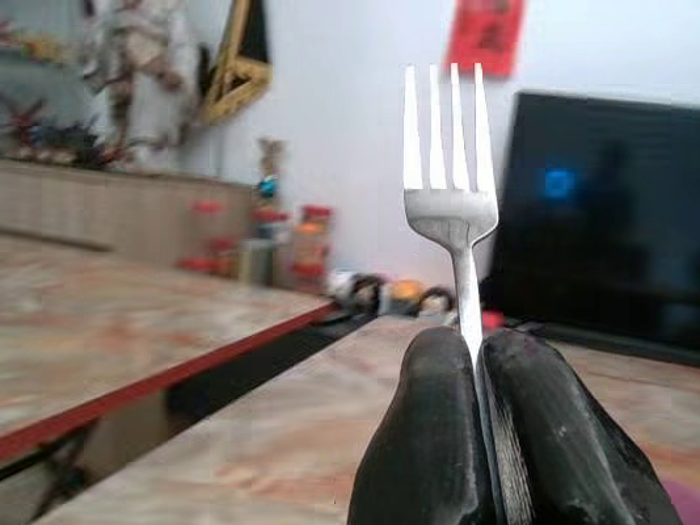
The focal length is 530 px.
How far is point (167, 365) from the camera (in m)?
0.579
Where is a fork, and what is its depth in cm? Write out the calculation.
Location: (459, 215)
Opposite edges: (407, 215), (497, 215)
Apparent size = 497 − 407 = 90 px
Physical size ≈ 2.1 cm
Depth = focal length × physical size / apparent size = 530 × 2.1 / 90 = 12.4 cm
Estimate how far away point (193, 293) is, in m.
0.942
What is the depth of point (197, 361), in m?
0.622
